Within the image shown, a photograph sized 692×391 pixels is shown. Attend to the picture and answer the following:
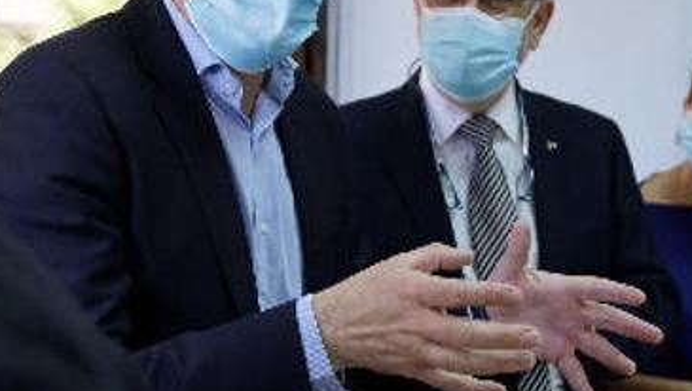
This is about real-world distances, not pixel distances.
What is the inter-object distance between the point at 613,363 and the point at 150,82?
702 millimetres

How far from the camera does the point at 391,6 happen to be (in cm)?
364

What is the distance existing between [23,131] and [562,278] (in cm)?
71

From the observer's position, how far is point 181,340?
4.54 feet

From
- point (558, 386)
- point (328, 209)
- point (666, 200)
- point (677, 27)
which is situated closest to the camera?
point (328, 209)

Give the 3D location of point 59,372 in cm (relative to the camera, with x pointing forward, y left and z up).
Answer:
(51, 11, -7)

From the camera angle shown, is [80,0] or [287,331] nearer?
[287,331]

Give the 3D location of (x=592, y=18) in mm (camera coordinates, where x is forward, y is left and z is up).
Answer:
(3411, -622, 448)

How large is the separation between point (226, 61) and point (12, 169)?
31 cm

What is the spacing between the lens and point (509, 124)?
2198 millimetres

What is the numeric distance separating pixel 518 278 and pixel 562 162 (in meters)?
0.51

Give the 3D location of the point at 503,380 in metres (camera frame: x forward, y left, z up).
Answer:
(2.00, -0.23, -0.27)

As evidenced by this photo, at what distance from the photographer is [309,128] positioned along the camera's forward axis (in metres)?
1.72

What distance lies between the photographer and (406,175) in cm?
208

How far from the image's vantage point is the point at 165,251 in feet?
4.75

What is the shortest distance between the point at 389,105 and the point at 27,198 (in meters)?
0.85

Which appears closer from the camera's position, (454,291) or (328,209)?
(454,291)

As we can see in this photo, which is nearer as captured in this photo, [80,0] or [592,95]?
[80,0]

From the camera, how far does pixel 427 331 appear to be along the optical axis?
138cm

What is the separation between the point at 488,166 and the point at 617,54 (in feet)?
4.46

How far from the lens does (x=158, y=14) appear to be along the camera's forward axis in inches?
61.9

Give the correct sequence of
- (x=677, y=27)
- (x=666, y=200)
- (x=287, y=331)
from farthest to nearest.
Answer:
(x=677, y=27) → (x=666, y=200) → (x=287, y=331)

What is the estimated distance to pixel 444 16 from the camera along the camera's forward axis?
216cm
